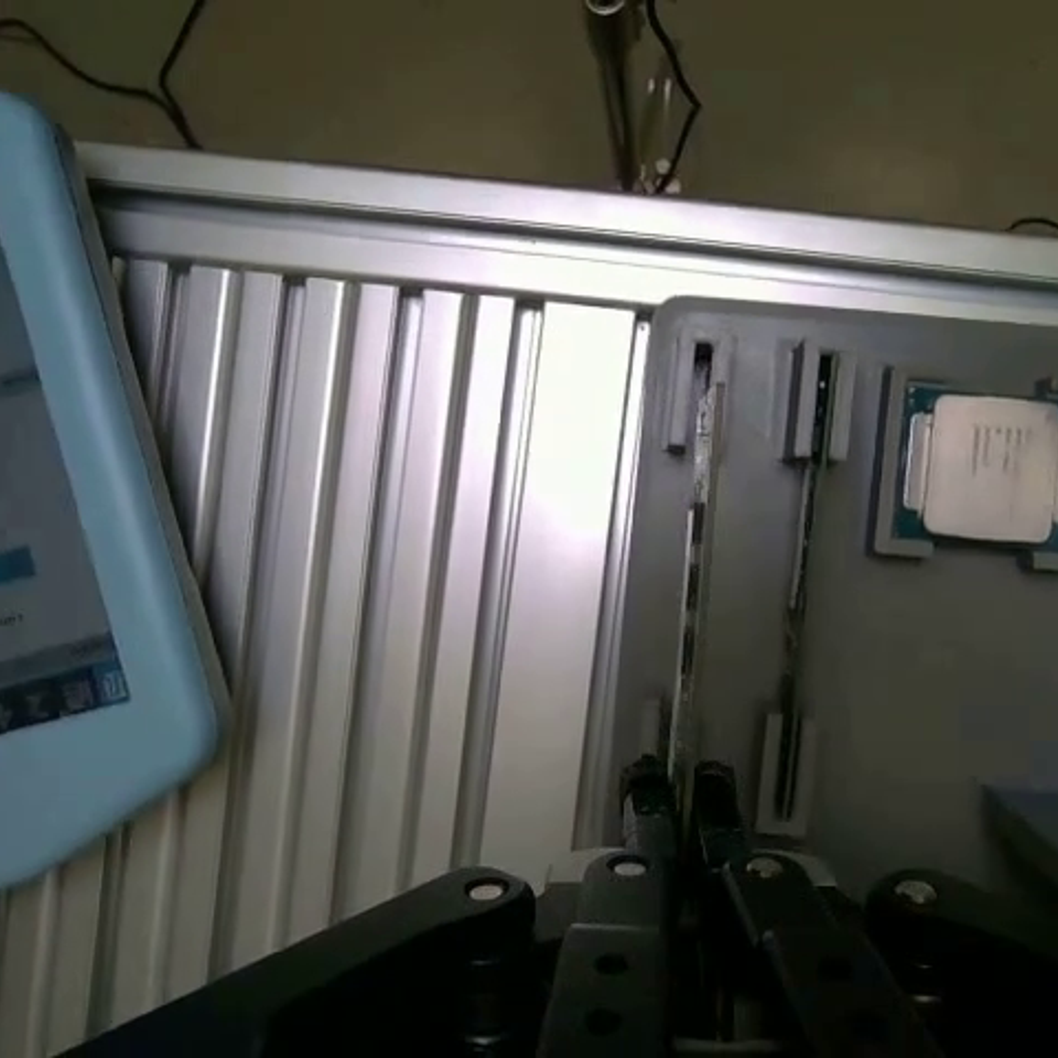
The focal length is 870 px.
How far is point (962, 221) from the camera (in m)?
1.112
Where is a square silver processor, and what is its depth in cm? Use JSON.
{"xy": [988, 470], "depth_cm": 25.5}
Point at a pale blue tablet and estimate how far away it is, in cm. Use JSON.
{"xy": [12, 483], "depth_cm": 25.3}
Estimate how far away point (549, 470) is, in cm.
28.2
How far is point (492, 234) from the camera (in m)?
0.289
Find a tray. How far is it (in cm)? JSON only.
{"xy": [893, 664], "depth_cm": 27.0}
